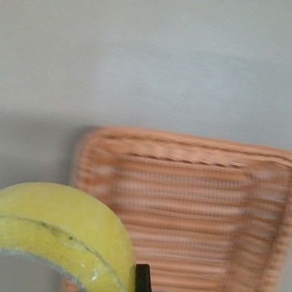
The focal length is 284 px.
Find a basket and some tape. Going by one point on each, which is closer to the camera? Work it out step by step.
Basket: at (209, 219), depth ≈ 35.1 cm
Tape: at (27, 252), depth ≈ 10.6 cm
Depths: 10.6 < 35.1
Closer to the camera: tape
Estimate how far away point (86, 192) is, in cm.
29.5
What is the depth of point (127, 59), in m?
0.299
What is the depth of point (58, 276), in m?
0.355
